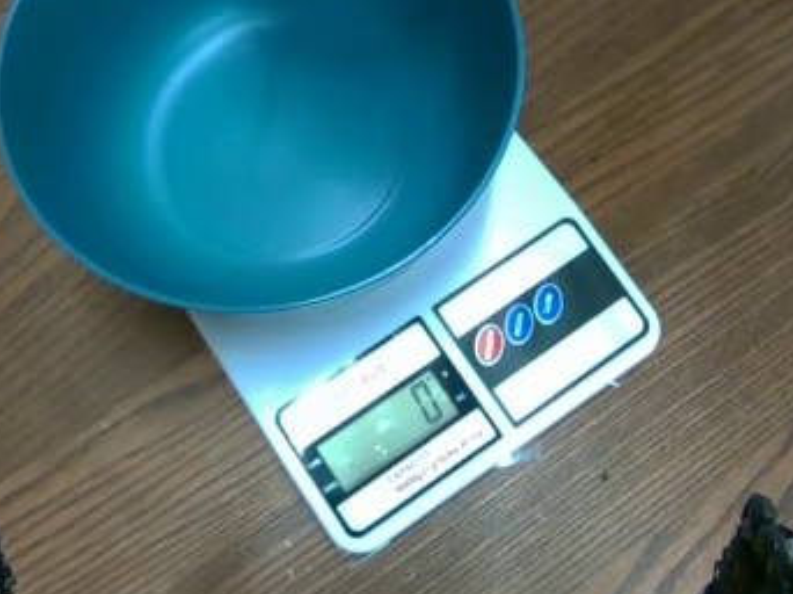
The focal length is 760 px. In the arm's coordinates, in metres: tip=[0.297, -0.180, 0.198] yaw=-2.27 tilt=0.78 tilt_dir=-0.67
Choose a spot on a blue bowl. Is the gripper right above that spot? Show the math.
Blue bowl: pixel (260, 68)
Where the gripper would land: (386, 543)
Error right in the image: about -0.051 m
Error up in the image: about 0.183 m
Image right, in the arm's axes = (cos(yaw), sin(yaw)) = (cos(-2.27), sin(-2.27)) = (-0.644, -0.765)
Image up, in the arm's axes = (-sin(yaw), cos(yaw)) = (0.765, -0.644)
Move = error right * image right + error up * image up = -0.051 * (-0.644, -0.765) + 0.183 * (0.765, -0.644) = (0.173, -0.079) m
Target = tip + move = (0.297, -0.180) + (0.173, -0.079) = (0.470, -0.259) m
Distance to move = sqrt(0.173^2 + (-0.079)^2) = 0.190 m
Lined up (within 0.02 m)? 0.190 >= 0.02, so no
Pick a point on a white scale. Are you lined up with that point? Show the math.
White scale: pixel (404, 379)
Where the gripper would land: (386, 543)
Error right in the image: about 0.007 m
Error up in the image: about 0.060 m
Image right, in the arm's axes = (cos(yaw), sin(yaw)) = (cos(-2.27), sin(-2.27)) = (-0.644, -0.765)
Image up, in the arm's axes = (-sin(yaw), cos(yaw)) = (0.765, -0.644)
Move = error right * image right + error up * image up = 0.007 * (-0.644, -0.765) + 0.060 * (0.765, -0.644) = (0.041, -0.044) m
Target = tip + move = (0.297, -0.180) + (0.041, -0.044) = (0.338, -0.224) m
Distance to move = sqrt(0.041^2 + (-0.044)^2) = 0.060 m
Lined up (within 0.02 m)? 0.060 >= 0.02, so no
